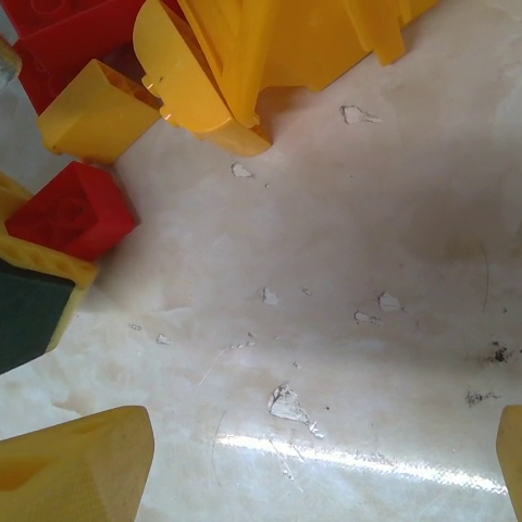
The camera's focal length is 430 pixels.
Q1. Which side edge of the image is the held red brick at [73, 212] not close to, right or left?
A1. right

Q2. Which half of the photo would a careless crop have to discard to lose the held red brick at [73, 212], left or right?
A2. left

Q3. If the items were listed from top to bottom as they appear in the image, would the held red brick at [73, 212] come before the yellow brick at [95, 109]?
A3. no

